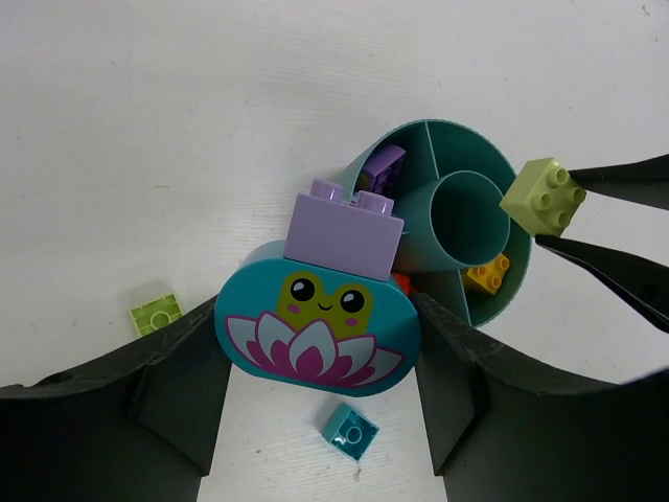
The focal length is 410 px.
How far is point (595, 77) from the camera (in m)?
0.483
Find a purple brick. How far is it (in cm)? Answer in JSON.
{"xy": [340, 235], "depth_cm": 11.6}
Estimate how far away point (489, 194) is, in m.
0.273
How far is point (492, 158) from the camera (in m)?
0.308
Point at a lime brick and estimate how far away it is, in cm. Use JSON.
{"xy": [545, 198], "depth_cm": 21.3}
